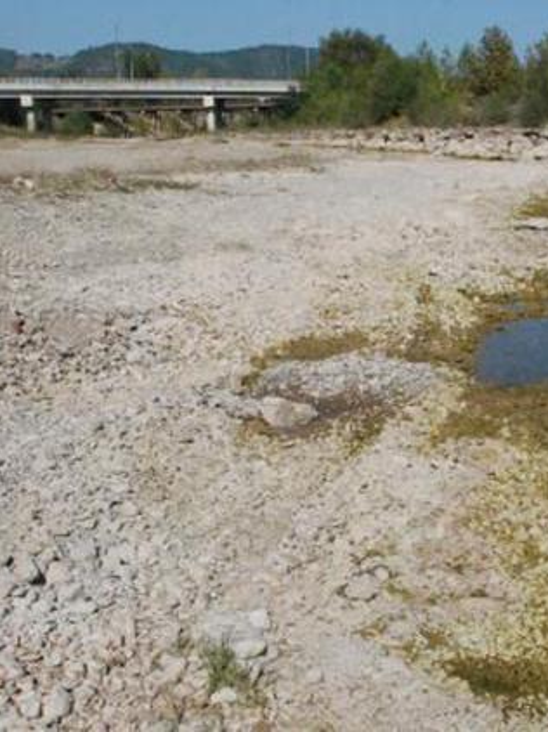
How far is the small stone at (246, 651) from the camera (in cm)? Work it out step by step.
Endpoints: (230, 649), (267, 645)
Actual size ≈ 26.5 cm
Size in the image = sqrt((267 - 230)^2 + (649 - 645)^2) = 37 px
Focal length ≈ 950 px
Depth = focal length * actual size / size in the image = 950 * 26.5 / 37 = 680.4 cm
